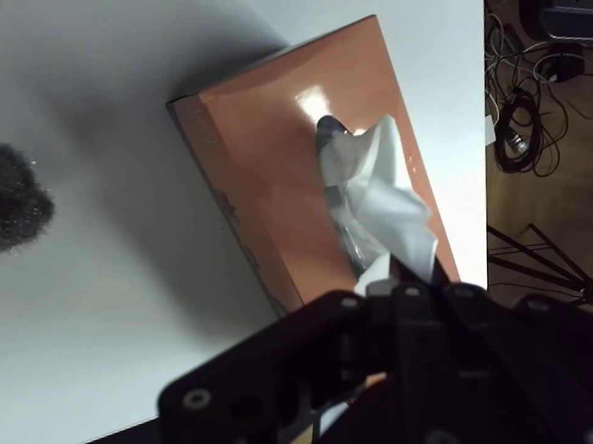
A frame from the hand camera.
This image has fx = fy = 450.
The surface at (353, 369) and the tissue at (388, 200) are 6.7 centimeters apart.
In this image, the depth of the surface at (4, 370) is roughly 34.3 centimeters.
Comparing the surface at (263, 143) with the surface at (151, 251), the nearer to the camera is the surface at (263, 143).
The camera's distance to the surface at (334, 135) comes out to 26.3 centimeters.
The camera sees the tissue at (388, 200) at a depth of 16.5 centimeters.
